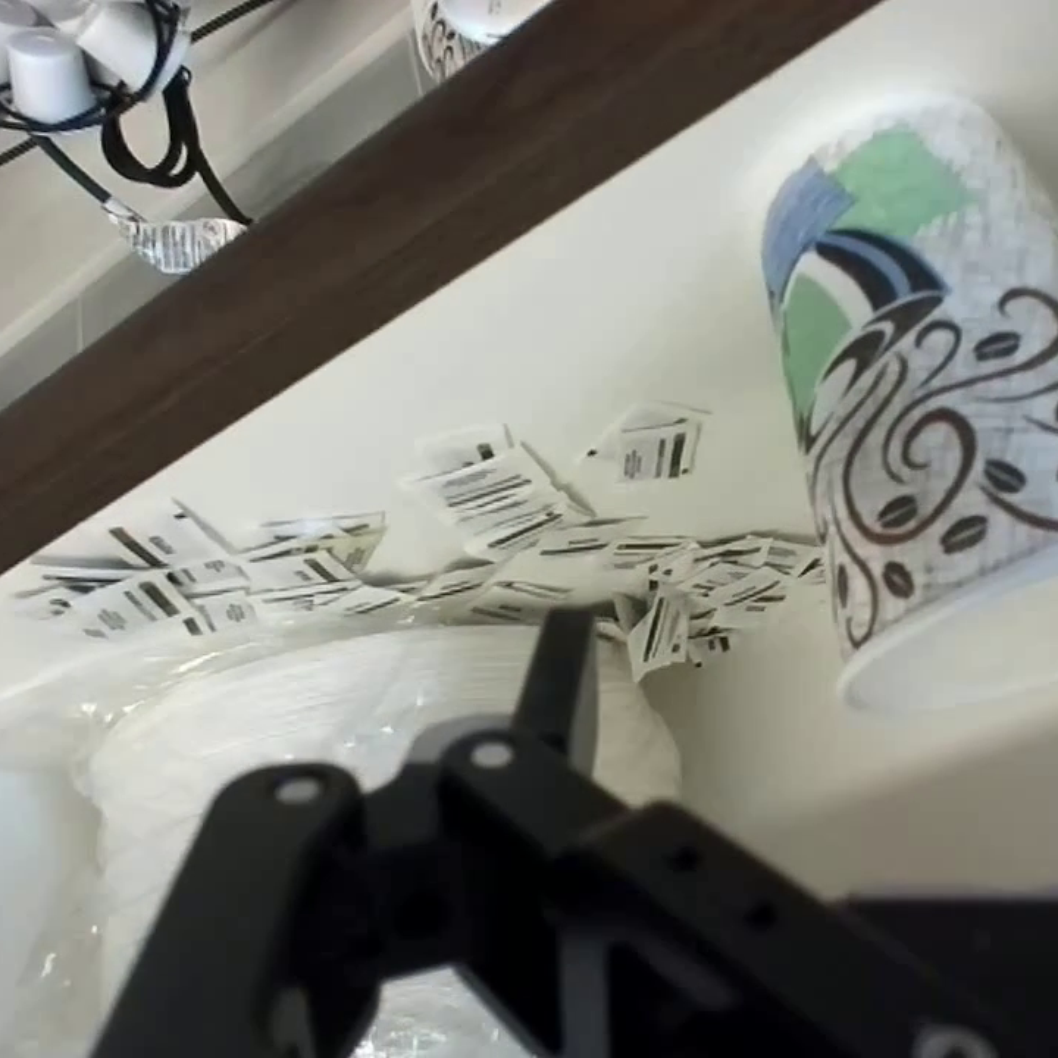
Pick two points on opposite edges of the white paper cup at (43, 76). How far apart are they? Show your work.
Real span ≈ 4.4 cm
Opposite edges: (10, 84), (86, 66)
Span in pixels = √((86 - 10)² + (84 - 66)²) = 78 px
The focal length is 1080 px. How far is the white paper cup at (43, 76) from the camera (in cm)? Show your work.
Depth = focal length × real span / span in pixels = 1080 × 4.4 / 78 = 60.9 cm
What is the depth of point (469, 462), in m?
0.315
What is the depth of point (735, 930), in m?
0.083
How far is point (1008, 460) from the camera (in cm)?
18.0
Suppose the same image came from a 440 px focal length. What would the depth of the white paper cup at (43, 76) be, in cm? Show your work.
Depth = focal length × real span / span in pixels = 440 × 4.4 / 78 = 24.8 cm
